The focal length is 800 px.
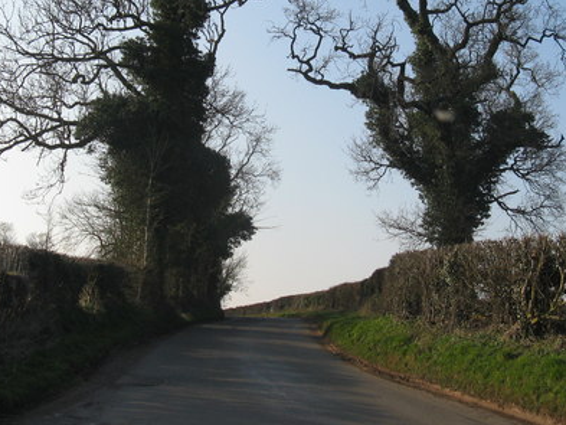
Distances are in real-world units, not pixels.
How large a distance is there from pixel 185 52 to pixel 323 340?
12699 mm

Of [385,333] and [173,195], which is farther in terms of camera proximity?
[173,195]

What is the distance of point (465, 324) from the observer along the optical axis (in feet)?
62.3

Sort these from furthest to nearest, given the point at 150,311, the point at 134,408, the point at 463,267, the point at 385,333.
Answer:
the point at 150,311, the point at 385,333, the point at 463,267, the point at 134,408

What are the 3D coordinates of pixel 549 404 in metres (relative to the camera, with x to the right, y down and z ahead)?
(4.16, 2.99, 12.54)

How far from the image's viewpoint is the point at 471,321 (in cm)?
1876

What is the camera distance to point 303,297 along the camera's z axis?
7058cm

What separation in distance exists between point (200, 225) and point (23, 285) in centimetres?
2038

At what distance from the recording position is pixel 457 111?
33483mm

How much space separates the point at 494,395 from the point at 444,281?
6.55 m

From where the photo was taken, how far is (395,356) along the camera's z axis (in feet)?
66.3

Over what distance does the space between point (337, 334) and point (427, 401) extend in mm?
14282

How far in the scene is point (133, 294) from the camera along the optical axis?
98.2ft

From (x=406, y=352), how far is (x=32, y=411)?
1025 cm

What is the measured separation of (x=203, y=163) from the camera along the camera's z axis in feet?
111

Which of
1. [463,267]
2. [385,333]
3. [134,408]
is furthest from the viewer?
[385,333]

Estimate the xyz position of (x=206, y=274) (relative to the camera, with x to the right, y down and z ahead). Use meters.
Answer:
(-4.25, 3.44, 44.51)

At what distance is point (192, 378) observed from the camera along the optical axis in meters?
15.8

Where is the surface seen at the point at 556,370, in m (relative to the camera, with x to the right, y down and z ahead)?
(4.46, 2.58, 13.08)

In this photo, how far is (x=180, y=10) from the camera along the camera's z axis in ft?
106

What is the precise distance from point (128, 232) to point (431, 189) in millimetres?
12882

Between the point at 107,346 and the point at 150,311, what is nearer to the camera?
the point at 107,346

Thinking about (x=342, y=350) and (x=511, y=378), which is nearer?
(x=511, y=378)
